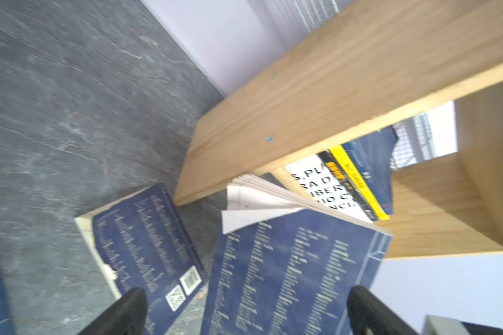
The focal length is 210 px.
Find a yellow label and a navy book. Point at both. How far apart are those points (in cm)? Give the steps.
Yellow label: pixel (338, 153), depth ≈ 21.7 cm
Navy book: pixel (135, 235), depth ≈ 29.8 cm
Difference in the image plane ≈ 27.3 cm
Depth difference = 29.8 - 21.7 = 8.1 cm
Total distance = sqrt(difference in the image plane^2 + depth difference^2) = sqrt(27.3^2 + 8.1^2) = 28.5 cm
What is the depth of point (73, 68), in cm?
29.9
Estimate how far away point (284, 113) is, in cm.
25.4
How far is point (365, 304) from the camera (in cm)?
7.8
